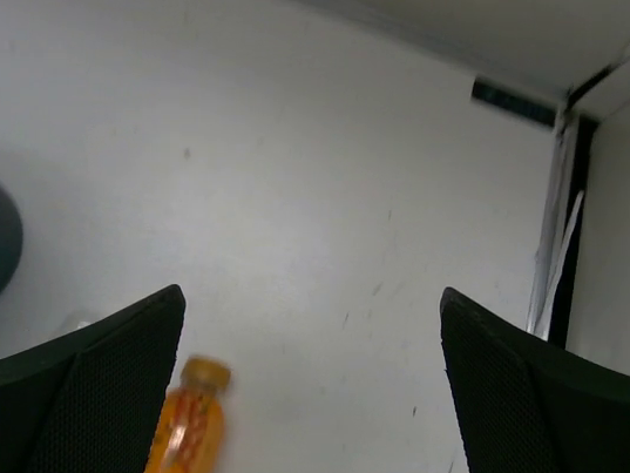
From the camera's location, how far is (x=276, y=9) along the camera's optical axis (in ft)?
1.64

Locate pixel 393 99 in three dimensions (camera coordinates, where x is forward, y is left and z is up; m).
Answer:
(0.494, -0.085, 0.148)

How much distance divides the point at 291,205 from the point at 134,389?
347 millimetres

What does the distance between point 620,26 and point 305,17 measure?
34.3 centimetres

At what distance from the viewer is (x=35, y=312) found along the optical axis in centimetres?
40.2

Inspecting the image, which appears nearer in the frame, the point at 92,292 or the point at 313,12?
the point at 92,292

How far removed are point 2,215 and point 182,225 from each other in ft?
0.47

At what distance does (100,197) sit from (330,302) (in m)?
0.23

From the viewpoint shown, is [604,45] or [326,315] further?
[604,45]

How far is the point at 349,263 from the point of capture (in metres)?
0.45

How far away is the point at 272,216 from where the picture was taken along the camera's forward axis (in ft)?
1.47

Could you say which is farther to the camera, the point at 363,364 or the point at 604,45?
the point at 604,45

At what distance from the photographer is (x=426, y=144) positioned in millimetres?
487

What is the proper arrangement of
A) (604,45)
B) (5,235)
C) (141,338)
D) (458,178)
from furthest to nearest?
(604,45)
(458,178)
(5,235)
(141,338)

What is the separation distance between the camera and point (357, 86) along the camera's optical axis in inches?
19.36

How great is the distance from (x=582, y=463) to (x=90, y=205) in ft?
1.46

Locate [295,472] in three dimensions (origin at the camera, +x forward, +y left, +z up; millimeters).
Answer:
(398, 17, -207)

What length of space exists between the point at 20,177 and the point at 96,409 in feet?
1.34

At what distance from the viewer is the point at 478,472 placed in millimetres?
106

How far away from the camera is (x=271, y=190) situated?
0.45 metres

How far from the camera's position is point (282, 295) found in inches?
17.01

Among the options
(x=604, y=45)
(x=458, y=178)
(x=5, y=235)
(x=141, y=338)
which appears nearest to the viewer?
(x=141, y=338)

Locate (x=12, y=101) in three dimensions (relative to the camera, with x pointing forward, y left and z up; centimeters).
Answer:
(44.1, 28.6, 12.7)
